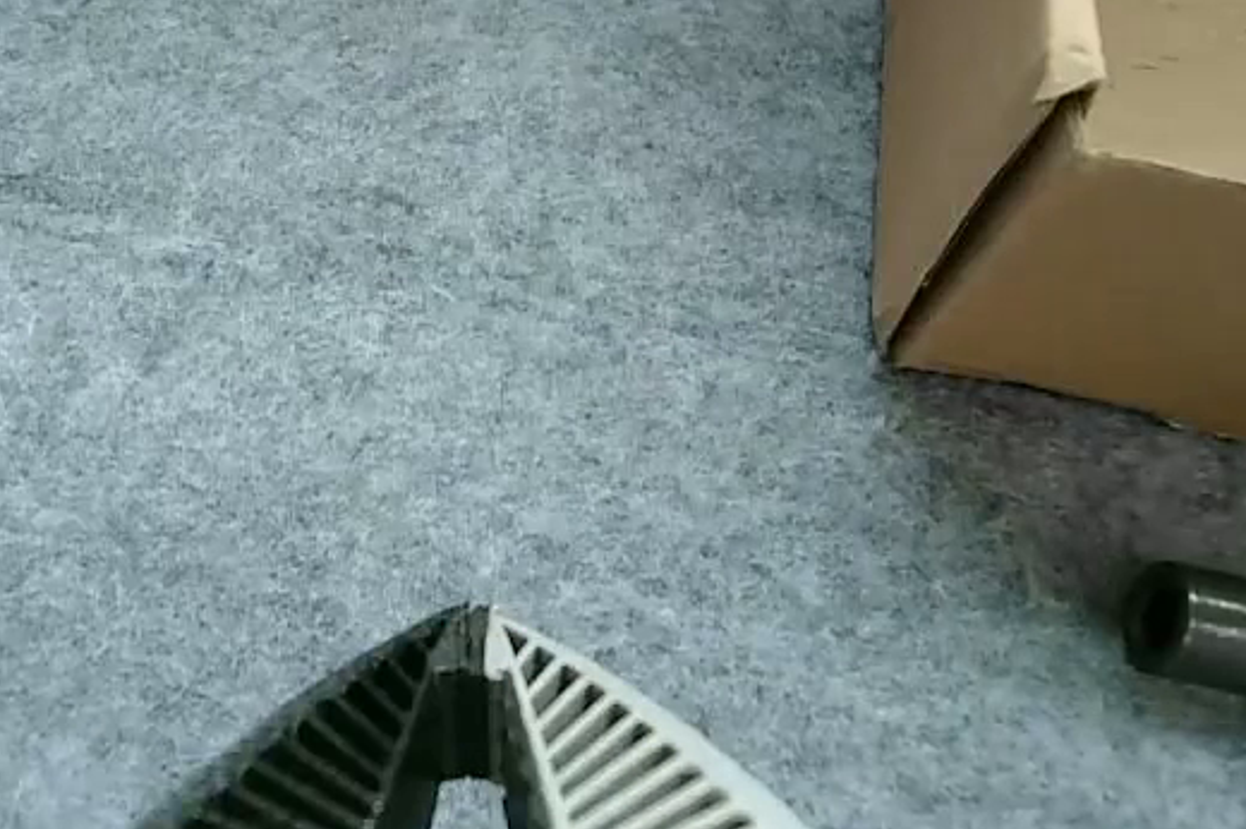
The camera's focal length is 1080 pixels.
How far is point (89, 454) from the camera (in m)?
0.175
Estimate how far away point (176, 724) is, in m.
0.158
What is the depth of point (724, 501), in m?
0.176
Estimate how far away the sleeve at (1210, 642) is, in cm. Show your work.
Physical size ≈ 1.7 cm
Edges: (1201, 683), (1228, 573)
Apparent size = √((1228 - 1201)² + (683 - 573)²) = 113 px
Depth = focal length · physical size / apparent size = 1080 · 1.7 / 113 = 16.2 cm
